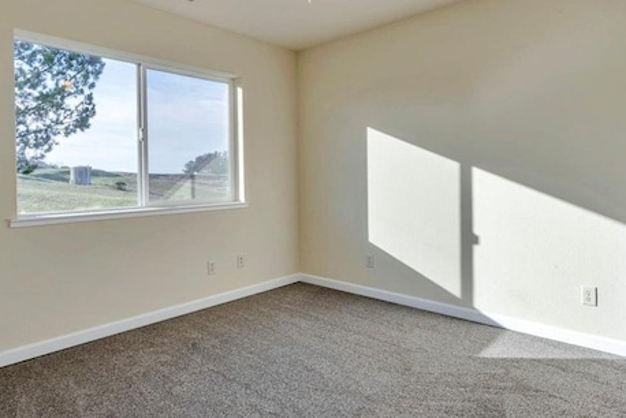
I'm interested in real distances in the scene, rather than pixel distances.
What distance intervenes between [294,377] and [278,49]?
318 cm

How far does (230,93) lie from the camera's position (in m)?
3.87

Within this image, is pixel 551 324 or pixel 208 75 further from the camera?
pixel 208 75

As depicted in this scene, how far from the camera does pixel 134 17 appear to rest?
2989mm

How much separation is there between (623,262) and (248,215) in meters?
2.87

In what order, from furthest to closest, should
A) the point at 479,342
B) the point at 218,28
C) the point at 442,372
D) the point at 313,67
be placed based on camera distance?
the point at 313,67 > the point at 218,28 > the point at 479,342 > the point at 442,372

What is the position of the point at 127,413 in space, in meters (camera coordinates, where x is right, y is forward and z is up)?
(-0.92, 2.04, -1.01)

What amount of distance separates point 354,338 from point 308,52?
291 cm

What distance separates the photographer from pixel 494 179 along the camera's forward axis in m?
3.21

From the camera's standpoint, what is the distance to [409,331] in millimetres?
3180

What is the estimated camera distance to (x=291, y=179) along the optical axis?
4443 millimetres

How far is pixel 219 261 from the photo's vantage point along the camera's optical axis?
3738mm

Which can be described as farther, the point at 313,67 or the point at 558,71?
the point at 313,67

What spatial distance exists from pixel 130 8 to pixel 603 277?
3822 millimetres

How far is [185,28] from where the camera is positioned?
10.9 ft

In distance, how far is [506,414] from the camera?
2.13 meters

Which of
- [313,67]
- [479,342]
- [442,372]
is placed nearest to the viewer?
[442,372]

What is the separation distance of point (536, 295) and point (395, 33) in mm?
2393

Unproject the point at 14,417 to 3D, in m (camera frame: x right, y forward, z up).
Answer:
(-1.46, 1.98, -1.02)

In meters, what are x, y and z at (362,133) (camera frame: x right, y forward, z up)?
(0.47, 3.93, 0.73)

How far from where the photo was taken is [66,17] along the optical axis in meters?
2.62

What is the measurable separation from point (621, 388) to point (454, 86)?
2.21 meters

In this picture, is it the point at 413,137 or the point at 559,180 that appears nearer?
the point at 559,180
